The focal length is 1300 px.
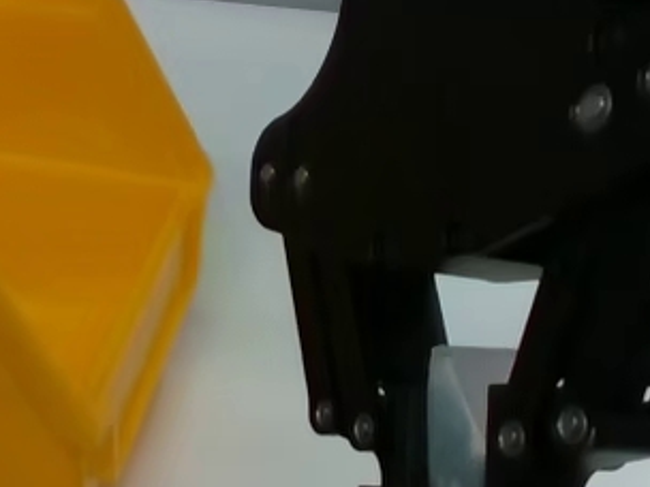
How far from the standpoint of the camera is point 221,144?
57.5cm

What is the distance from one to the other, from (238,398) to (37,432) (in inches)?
4.35

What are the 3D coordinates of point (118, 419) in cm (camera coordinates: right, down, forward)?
(-5.7, 4.9, 35.7)

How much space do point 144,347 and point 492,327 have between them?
0.149m

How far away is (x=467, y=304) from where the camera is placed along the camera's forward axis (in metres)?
0.491

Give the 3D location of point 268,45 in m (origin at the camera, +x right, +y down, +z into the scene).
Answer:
(-0.029, -0.099, 0.663)

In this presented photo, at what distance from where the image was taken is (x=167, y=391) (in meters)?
0.430

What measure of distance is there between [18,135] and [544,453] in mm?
288

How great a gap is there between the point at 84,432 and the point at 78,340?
11.9 cm

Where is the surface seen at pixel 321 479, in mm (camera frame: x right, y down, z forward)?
(-1, 74, 404)

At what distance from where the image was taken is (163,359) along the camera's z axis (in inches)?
15.76

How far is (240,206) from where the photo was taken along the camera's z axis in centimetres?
53.3

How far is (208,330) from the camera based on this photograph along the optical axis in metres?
0.462

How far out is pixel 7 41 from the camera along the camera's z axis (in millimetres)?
409

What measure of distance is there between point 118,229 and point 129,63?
57 mm

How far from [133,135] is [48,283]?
0.065 metres

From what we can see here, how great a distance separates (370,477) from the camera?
40.7cm

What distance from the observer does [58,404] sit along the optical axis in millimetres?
322
